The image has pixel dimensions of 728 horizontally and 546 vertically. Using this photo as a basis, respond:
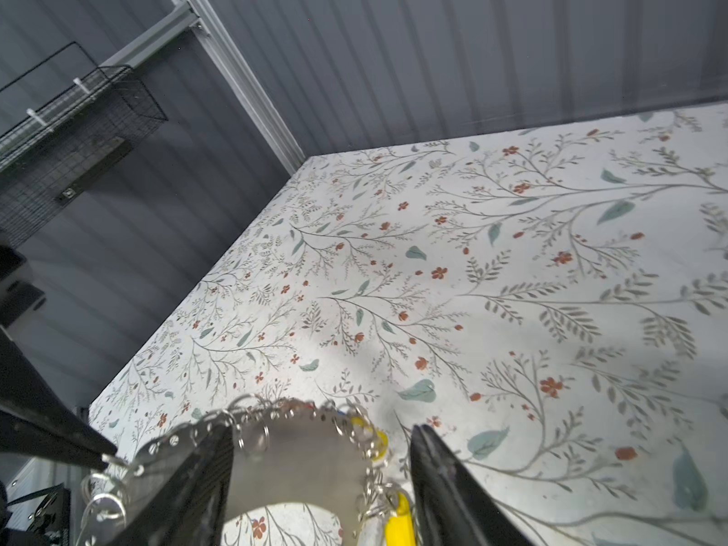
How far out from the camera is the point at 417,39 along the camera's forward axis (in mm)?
447

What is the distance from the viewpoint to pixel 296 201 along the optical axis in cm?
64.8

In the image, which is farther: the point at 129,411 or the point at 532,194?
the point at 129,411

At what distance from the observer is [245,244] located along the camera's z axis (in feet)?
2.112

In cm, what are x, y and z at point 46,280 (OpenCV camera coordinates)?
(-59.8, 1.5, 49.7)

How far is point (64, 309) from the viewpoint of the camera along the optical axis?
0.523 m

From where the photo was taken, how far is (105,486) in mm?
128

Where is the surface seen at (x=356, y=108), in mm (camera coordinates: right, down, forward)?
(-20, -305, 601)

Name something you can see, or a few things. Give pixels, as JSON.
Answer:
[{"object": "keyring", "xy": [298, 454]}]

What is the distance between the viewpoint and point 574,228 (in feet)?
1.029

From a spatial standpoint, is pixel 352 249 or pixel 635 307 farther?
pixel 352 249

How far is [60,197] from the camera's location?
1.303 feet

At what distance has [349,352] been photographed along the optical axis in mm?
340

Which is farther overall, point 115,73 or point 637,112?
point 115,73

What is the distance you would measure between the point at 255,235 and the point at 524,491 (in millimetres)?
586

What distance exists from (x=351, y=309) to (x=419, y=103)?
1.170 feet

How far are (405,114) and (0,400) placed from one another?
1.934 ft

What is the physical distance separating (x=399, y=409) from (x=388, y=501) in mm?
65
